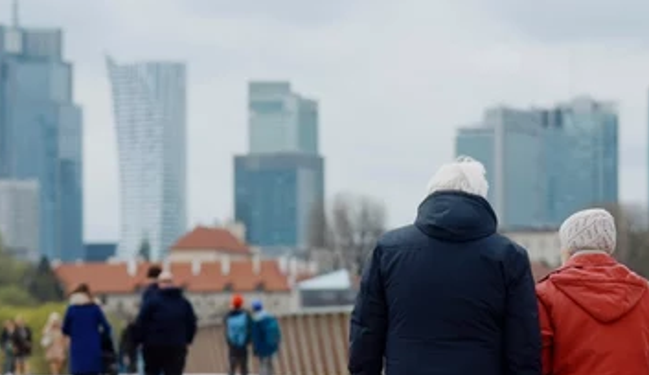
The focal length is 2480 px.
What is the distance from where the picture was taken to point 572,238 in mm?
8005

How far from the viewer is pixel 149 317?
79.0 feet

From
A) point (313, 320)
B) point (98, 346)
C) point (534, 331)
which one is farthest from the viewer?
point (313, 320)

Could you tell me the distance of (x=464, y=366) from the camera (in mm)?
7675

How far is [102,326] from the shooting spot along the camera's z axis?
79.1ft

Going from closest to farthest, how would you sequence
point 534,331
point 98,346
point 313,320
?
point 534,331
point 98,346
point 313,320

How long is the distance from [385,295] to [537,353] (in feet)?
1.84

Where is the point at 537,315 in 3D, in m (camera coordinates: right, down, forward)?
(0.66, 0.40, 7.69)

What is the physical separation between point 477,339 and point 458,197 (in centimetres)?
46

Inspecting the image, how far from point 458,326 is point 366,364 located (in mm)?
351

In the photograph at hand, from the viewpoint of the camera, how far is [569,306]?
7.82 metres

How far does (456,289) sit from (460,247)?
0.50 ft

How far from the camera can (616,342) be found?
25.3 ft

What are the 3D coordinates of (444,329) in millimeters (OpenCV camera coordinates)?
(372, 443, 7721)

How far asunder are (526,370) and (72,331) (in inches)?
660

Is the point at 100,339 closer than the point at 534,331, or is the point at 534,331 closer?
the point at 534,331

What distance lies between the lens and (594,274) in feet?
25.8

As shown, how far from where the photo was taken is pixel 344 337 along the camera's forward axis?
35.4 meters

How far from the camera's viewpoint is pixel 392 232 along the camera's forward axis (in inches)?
307

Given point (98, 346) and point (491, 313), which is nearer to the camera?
point (491, 313)

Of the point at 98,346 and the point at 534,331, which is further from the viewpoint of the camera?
the point at 98,346

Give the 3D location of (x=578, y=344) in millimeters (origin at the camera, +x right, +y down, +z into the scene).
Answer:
(793, 491, 7754)

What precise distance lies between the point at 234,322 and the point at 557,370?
2432 cm
